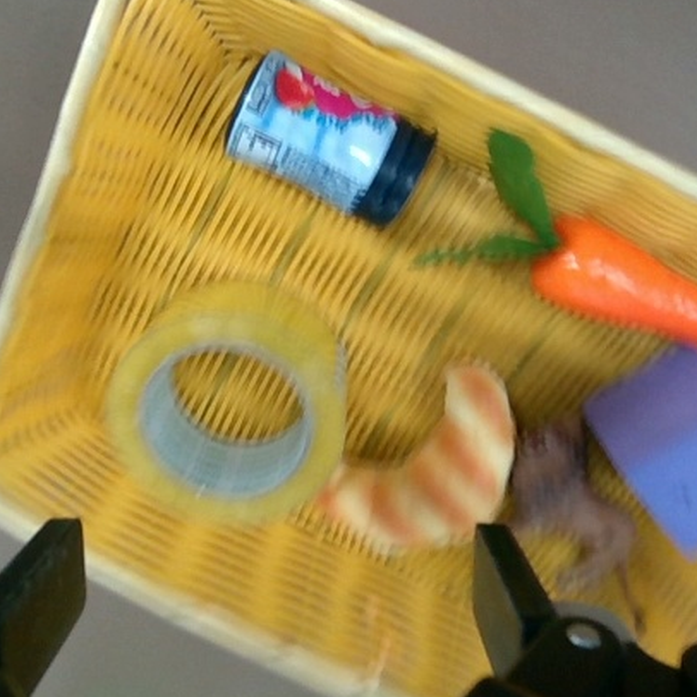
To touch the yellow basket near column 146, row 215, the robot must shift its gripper 7.8 centimeters left, 8.0 centimeters up and 17.8 centimeters forward.
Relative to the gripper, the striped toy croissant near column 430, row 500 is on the right.
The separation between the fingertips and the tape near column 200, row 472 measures 17.9 centimeters.
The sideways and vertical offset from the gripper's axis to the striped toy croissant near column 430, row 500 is 6.4 centimeters right and 6.4 centimeters down.
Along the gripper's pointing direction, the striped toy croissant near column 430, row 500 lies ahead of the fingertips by 16.7 centimeters.
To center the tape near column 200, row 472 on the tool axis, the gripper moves 5.2 centimeters left and 4.8 centimeters down.
